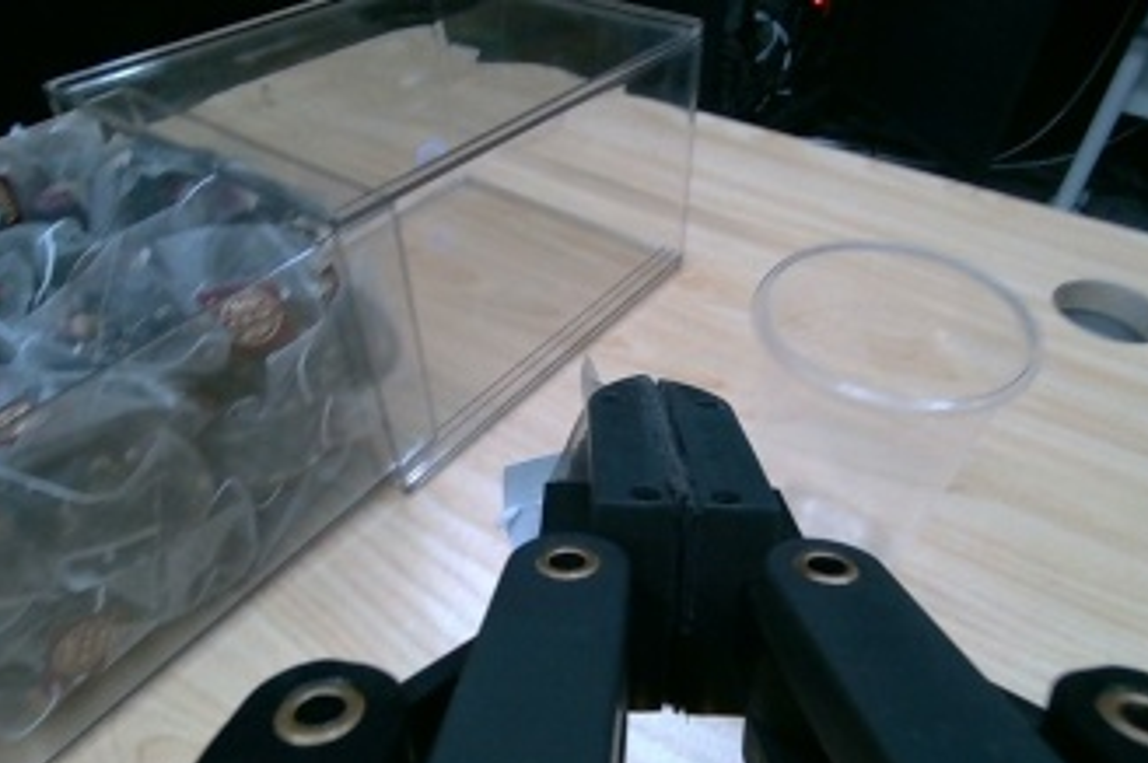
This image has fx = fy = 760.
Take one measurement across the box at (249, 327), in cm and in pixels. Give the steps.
True size ≈ 17.8 cm
Opposite edges: (62, 77), (373, 491)
Size in pixels = √((373 − 62)² + (491 − 77)²) = 518 px
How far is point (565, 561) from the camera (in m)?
0.077
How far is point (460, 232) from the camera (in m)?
0.237
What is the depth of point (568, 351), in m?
0.323
